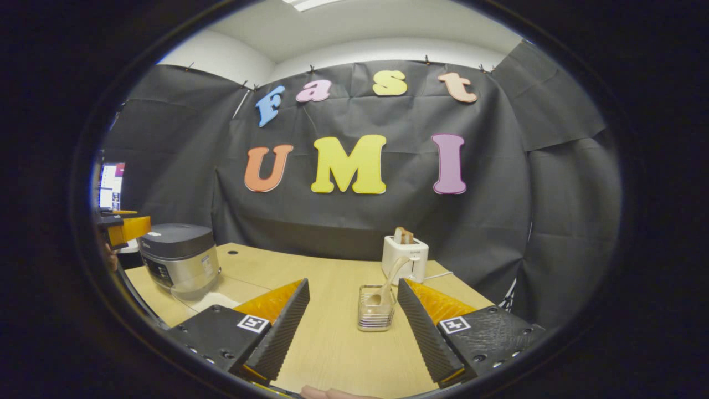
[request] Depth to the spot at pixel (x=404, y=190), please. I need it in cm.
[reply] Maybe 73.2 cm.
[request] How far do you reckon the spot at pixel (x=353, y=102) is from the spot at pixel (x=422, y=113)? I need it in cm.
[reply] About 37.4 cm apart.
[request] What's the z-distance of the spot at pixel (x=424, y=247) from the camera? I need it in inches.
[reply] 21.1 in, roughly.
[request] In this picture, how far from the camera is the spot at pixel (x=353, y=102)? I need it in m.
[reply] I'd say 0.807 m.
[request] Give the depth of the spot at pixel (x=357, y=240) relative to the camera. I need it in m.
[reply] Depth: 0.808 m.
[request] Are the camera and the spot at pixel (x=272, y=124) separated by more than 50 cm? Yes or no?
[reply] yes
